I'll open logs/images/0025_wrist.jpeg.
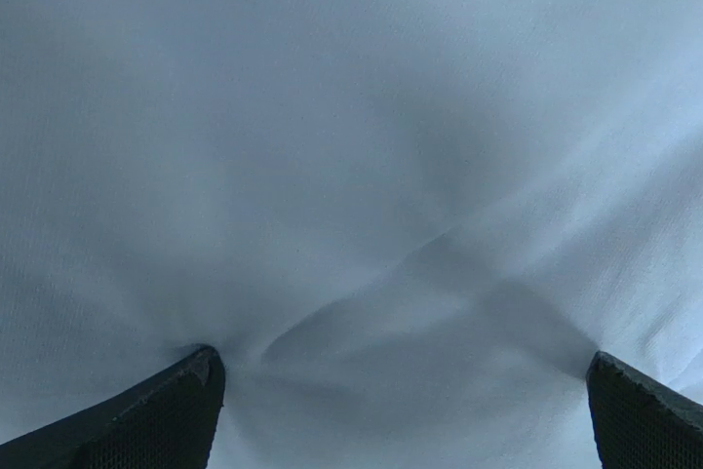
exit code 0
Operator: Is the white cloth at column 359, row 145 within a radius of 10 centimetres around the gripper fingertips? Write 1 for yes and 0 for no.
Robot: 1
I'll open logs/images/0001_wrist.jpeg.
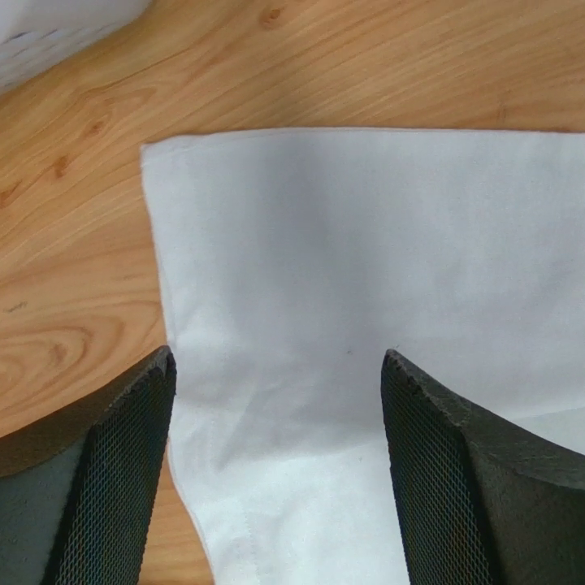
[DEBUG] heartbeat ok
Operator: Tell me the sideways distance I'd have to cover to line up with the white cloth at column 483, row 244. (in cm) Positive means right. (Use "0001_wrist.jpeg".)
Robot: 6.4
